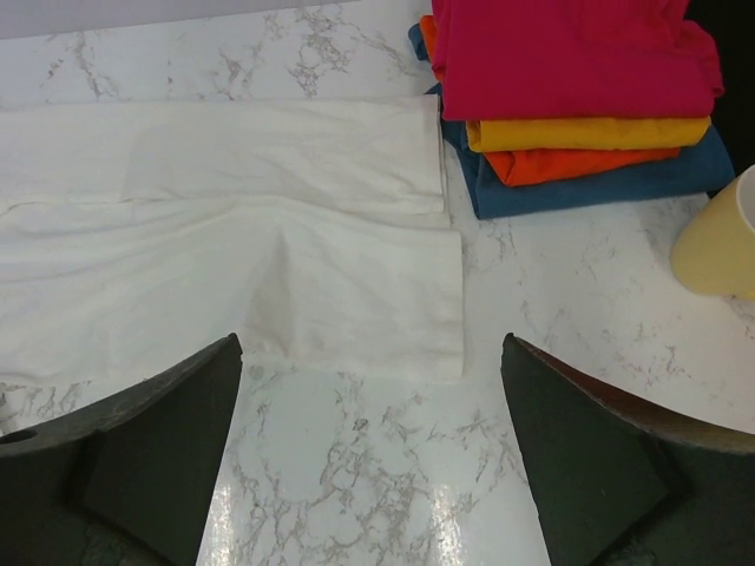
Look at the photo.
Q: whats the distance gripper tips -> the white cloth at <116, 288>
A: 34.5 centimetres
